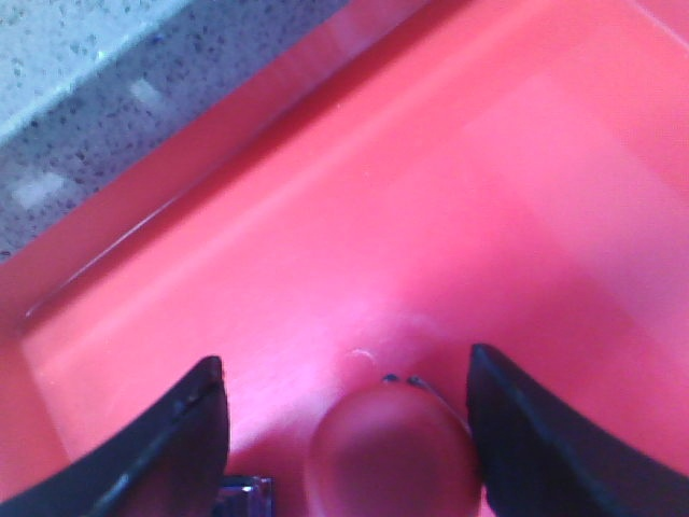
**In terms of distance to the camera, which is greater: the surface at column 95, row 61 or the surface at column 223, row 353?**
the surface at column 223, row 353

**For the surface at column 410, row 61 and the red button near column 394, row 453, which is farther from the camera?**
the surface at column 410, row 61

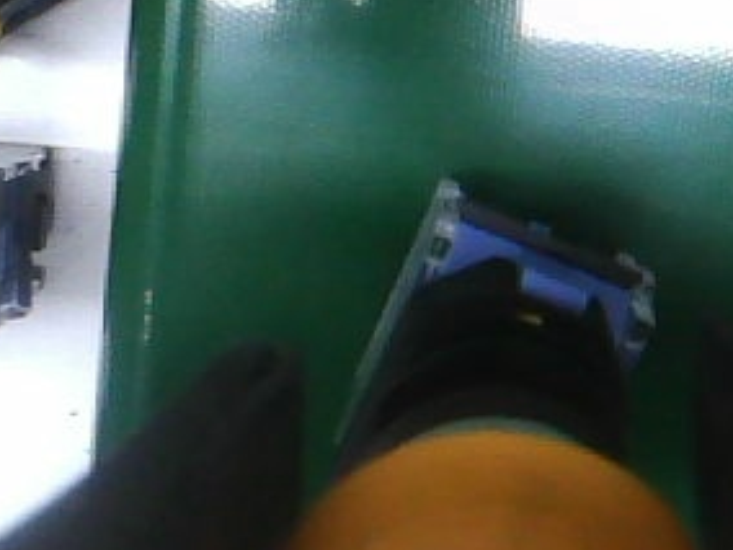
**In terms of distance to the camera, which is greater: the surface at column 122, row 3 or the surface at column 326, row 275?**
the surface at column 122, row 3

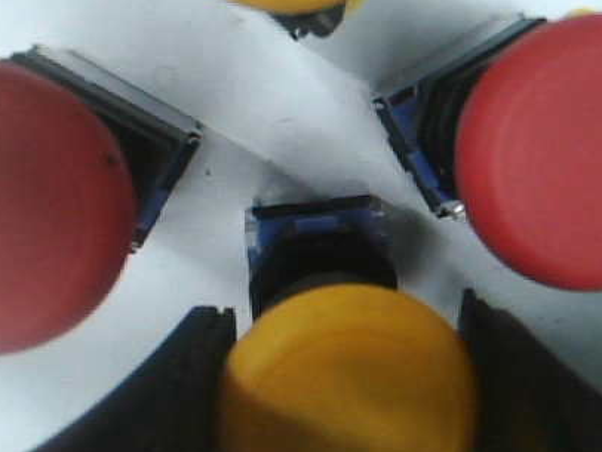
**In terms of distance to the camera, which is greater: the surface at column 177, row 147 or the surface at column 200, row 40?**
the surface at column 200, row 40

